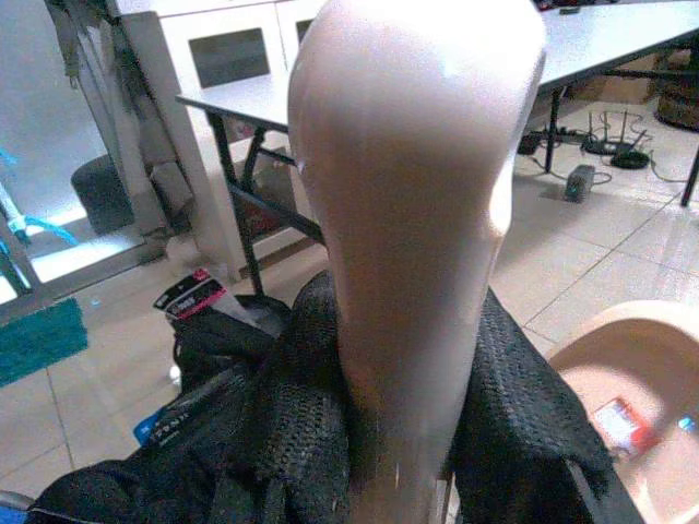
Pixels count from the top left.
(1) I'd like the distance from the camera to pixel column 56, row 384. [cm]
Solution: Pixel column 56, row 384 is at a depth of 120.4 centimetres.
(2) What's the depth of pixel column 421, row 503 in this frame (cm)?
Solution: The camera's distance to pixel column 421, row 503 comes out to 7.2 centimetres.
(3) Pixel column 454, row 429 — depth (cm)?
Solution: Pixel column 454, row 429 sits 6.6 centimetres from the camera.
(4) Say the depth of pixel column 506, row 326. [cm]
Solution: The distance between the lens and pixel column 506, row 326 is 7.1 centimetres.
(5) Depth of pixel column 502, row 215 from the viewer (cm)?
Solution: Pixel column 502, row 215 appears at a camera distance of 6.3 centimetres.
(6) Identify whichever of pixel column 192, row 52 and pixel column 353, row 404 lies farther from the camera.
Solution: Measured from the camera, the farther of pixel column 192, row 52 and pixel column 353, row 404 is pixel column 192, row 52.
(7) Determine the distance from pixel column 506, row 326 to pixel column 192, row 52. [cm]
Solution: The distance separating pixel column 506, row 326 and pixel column 192, row 52 is roughly 131.0 centimetres.
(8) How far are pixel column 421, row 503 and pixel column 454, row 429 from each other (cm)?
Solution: In the real scene, pixel column 421, row 503 and pixel column 454, row 429 are separated by 1.6 centimetres, point to point.
